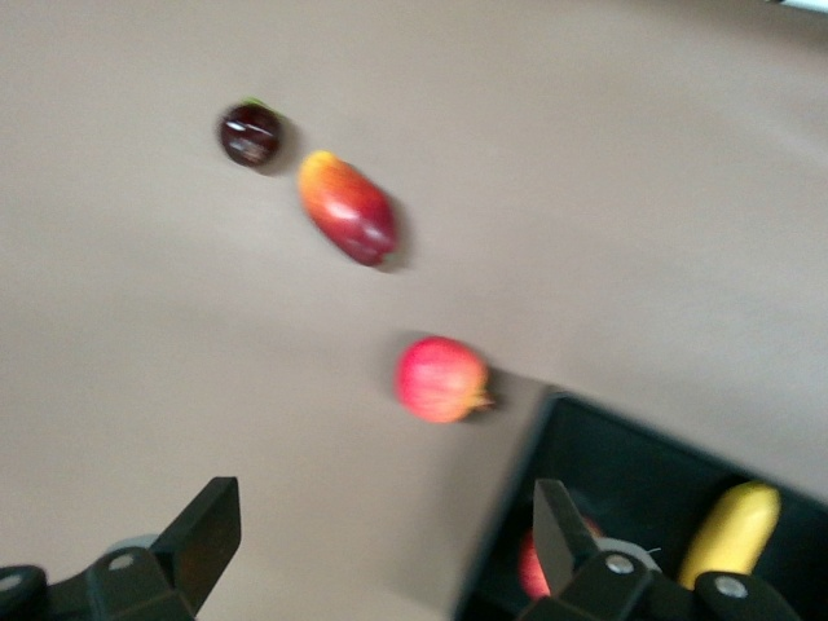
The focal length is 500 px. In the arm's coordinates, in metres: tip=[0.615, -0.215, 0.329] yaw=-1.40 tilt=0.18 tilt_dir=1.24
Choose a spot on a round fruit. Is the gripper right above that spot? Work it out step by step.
Round fruit: at (441, 375)
Going straight down, the gripper lands at: (456, 388)
Error right in the picture ~ -0.012 m
Error up in the picture ~ 0.011 m
Picture right, in the arm's axes = (cos(yaw), sin(yaw)) = (cos(-1.40), sin(-1.40)) = (0.170, -0.985)
Picture up, in the arm's axes = (-sin(yaw), cos(yaw)) = (0.985, 0.170)
Move = error right * picture right + error up * picture up = -0.012 * (0.170, -0.985) + 0.011 * (0.985, 0.170) = (0.009, 0.014) m
New position = tip + move = (0.615, -0.215) + (0.009, 0.014) = (0.624, -0.201) m
Distance to move = sqrt(0.009**2 + 0.014**2) = 0.017 m
Lined up (within 0.02 m)? 0.017 < 0.02, so yes
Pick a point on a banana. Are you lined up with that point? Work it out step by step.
Banana: at (734, 533)
Going straight down, the gripper lands at: (456, 388)
Error right in the picture ~ 0.228 m
Error up in the picture ~ -0.125 m
Picture right, in the arm's axes = (cos(yaw), sin(yaw)) = (cos(-1.40), sin(-1.40)) = (0.170, -0.985)
Picture up, in the arm's axes = (-sin(yaw), cos(yaw)) = (0.985, 0.170)
Move = error right * picture right + error up * picture up = 0.228 * (0.170, -0.985) + (-0.125) * (0.985, 0.170) = (-0.084, -0.246) m
New position = tip + move = (0.615, -0.215) + (-0.084, -0.246) = (0.531, -0.461) m
Distance to move = sqrt((-0.084)**2 + (-0.246)**2) = 0.260 m
Lined up (within 0.02 m)? 0.260 >= 0.02, so no
